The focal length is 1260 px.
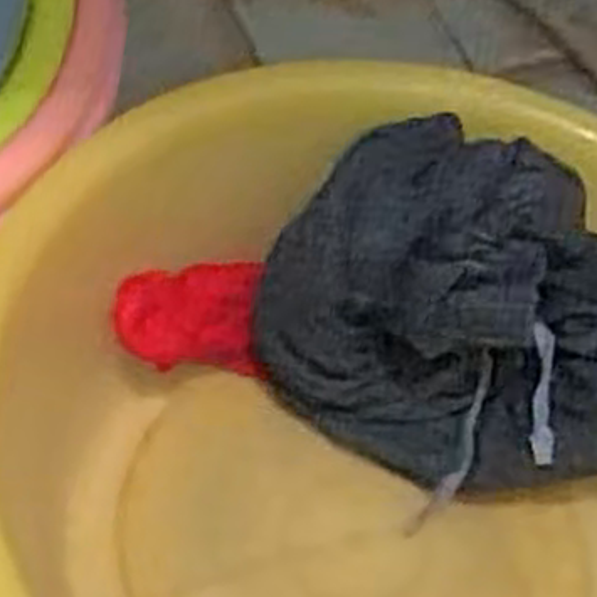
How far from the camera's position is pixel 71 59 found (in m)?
0.648

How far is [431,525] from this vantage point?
70.1cm

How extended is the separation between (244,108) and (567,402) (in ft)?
0.754

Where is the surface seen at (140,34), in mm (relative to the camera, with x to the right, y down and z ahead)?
(-117, -195, 938)

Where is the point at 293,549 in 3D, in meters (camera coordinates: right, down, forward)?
(-0.003, 0.138, 0.698)

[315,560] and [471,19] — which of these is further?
[471,19]

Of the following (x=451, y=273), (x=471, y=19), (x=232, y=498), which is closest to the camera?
(x=451, y=273)

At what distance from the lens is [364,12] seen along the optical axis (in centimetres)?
97.5

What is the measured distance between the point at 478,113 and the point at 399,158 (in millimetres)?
52

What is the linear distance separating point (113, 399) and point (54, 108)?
6.71 inches

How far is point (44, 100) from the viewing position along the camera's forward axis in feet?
2.063

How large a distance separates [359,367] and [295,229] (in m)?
0.081

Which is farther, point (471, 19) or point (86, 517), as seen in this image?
point (471, 19)

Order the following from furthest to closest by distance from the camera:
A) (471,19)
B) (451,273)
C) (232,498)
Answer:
(471,19)
(232,498)
(451,273)

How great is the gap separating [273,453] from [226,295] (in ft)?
0.316

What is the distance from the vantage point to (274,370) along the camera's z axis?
696 millimetres

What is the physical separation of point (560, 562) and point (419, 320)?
150mm

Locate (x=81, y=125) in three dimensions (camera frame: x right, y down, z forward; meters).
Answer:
(-0.109, -0.088, 0.634)

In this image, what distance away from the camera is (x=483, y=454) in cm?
70.5

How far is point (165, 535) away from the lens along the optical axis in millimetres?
685

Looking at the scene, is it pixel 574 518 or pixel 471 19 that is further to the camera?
pixel 471 19

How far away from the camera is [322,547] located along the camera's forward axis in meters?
0.699

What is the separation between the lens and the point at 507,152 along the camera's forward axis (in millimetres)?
662
